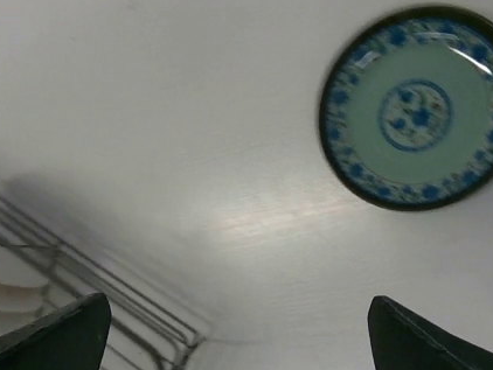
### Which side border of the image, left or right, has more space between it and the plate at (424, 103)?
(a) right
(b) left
b

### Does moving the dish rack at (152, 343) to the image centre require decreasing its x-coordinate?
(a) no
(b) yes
a

